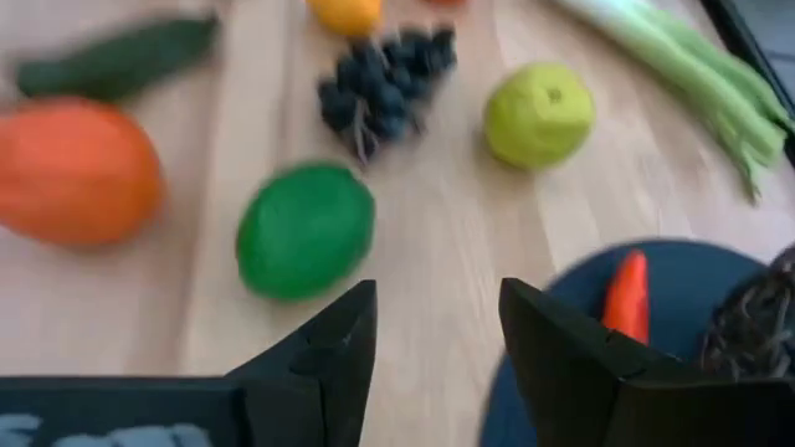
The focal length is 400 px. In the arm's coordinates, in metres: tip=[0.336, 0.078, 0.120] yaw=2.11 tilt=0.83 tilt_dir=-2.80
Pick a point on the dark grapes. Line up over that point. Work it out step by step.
Dark grapes: pixel (384, 82)
Spot straight below the gripper: (368, 359)
Offset right in the image ≈ -0.002 m
Offset up in the image ≈ 0.168 m
Image right, in the arm's axes = (cos(yaw), sin(yaw)) = (cos(2.11), sin(2.11)) = (-0.513, 0.858)
Image up, in the arm's axes = (-sin(yaw), cos(yaw)) = (-0.858, -0.513)
Move = offset right × image right + offset up × image up = -0.002 × (-0.513, 0.858) + 0.168 × (-0.858, -0.513) = (-0.143, -0.088) m
Goal = tip + move = (0.336, 0.078) + (-0.143, -0.088) = (0.193, -0.010) m
Distance to move = √((-0.143)² + (-0.088)²) = 0.168 m
Lined up before moving (within 0.02 m)? 0.168 ≥ 0.02, so no
